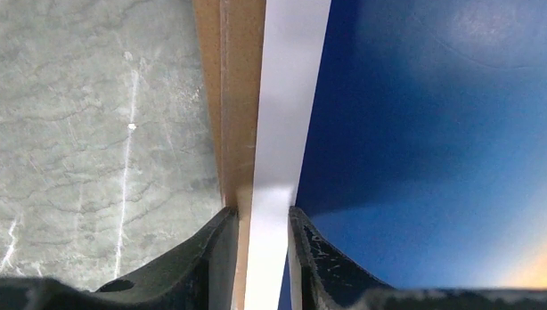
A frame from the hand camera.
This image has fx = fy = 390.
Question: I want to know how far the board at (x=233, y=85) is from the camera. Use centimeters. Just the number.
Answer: 11.8

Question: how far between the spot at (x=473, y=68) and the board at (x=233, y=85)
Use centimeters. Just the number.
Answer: 7.2

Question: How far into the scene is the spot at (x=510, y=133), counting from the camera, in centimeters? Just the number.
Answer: 12.7

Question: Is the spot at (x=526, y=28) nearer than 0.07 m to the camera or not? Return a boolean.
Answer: False

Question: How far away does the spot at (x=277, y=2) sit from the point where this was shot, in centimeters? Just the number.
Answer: 10.3

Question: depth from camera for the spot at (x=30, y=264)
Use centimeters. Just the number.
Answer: 17.5

